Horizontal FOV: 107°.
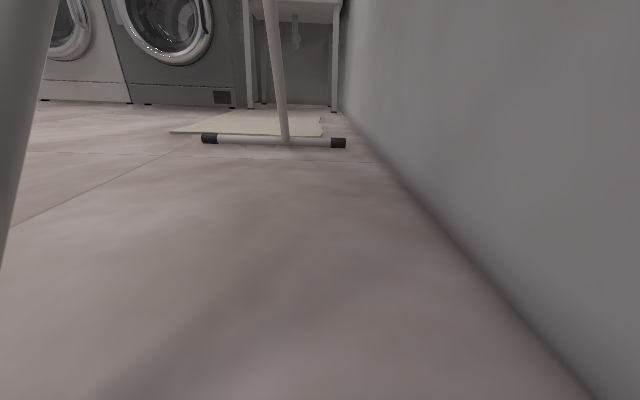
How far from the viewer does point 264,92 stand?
1750 mm

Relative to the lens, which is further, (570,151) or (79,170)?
(79,170)

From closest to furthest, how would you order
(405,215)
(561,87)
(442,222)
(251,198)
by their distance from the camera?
1. (561,87)
2. (442,222)
3. (405,215)
4. (251,198)

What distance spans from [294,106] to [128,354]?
5.857ft

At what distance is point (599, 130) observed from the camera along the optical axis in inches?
5.40

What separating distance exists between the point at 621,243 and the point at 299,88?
2.005m

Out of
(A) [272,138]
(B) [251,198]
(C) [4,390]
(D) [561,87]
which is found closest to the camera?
(C) [4,390]

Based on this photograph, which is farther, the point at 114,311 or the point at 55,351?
the point at 114,311

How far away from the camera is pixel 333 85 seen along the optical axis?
1.367m

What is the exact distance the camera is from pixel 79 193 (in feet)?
1.123

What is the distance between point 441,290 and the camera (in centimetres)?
20.4

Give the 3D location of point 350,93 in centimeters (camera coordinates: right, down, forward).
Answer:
(14.4, -50.2, 111.8)

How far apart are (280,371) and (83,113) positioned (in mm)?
1429

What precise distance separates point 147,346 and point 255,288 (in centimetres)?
7.6

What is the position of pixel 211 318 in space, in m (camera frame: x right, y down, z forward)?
(-0.078, 0.086, 0.172)

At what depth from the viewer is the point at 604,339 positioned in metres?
0.132

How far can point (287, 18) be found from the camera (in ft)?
4.920

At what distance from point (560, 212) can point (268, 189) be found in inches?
13.02

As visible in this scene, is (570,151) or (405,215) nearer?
(570,151)

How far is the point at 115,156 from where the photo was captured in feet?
1.657

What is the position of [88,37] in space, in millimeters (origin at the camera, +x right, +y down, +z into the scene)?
(-1199, -842, 1229)

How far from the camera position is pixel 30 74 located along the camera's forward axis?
0.340ft

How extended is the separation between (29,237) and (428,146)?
1.582 feet
